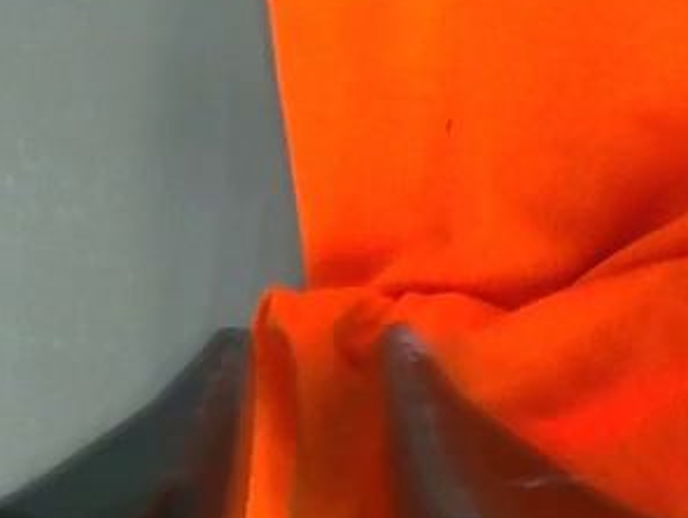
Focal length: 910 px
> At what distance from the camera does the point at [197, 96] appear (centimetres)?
Maybe 16.6 cm.
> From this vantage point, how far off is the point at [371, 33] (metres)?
About 0.156 m from the camera.
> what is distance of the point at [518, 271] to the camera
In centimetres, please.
Around 15.7 cm.
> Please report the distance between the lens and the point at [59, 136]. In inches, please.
About 6.6 in from the camera.
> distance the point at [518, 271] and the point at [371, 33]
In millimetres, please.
I get 48 mm.
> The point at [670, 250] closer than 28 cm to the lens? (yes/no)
Yes.
